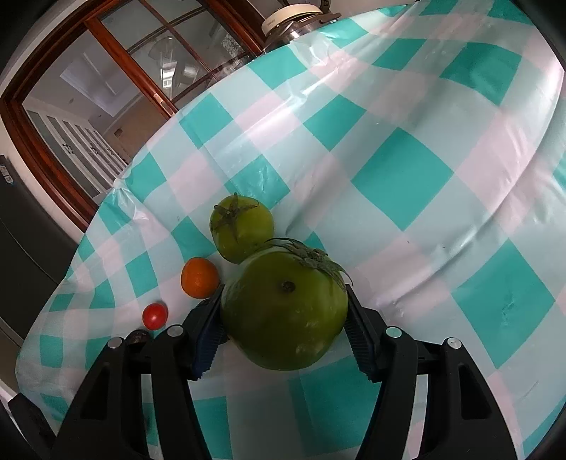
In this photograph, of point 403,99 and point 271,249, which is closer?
point 271,249

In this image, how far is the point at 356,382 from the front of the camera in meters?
0.093

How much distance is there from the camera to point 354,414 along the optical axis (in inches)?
3.16

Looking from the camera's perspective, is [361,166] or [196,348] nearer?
[196,348]

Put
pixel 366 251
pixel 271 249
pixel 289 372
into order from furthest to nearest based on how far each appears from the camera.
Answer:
pixel 366 251 > pixel 289 372 > pixel 271 249

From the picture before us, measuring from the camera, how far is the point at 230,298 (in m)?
0.090

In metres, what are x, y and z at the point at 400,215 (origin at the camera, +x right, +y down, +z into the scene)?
(0.078, -0.013, 0.130)

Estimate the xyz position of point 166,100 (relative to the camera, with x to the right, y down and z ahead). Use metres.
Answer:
(-0.622, -0.715, 0.862)

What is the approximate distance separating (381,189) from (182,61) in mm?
1438

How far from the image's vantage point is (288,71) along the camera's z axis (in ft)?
0.661

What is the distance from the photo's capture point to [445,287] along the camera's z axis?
9.6 cm

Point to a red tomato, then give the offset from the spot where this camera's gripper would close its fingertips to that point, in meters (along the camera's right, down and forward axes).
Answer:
(154, 316), offset (-0.164, 0.065, 0.094)

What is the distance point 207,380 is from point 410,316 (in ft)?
0.531

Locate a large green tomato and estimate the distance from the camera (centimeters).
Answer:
(284, 311), 7.7 centimeters

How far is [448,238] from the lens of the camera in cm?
10.8

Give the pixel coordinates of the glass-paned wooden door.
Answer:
[139, 80]

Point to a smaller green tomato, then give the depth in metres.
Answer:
[242, 226], 0.178 metres

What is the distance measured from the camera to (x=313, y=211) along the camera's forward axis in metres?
0.188

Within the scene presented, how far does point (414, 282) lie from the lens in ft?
0.363

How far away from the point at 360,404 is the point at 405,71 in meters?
0.249

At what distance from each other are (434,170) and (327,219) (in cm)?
9.4
